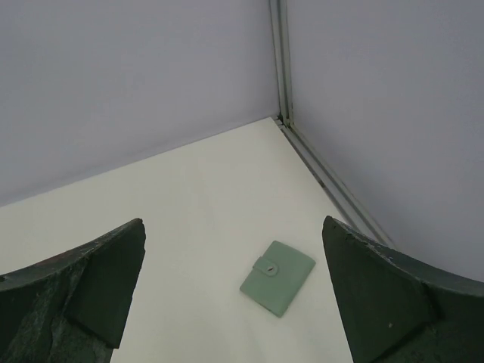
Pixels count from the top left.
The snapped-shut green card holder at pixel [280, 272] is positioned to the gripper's right.
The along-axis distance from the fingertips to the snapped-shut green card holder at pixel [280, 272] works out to 11.5 centimetres.
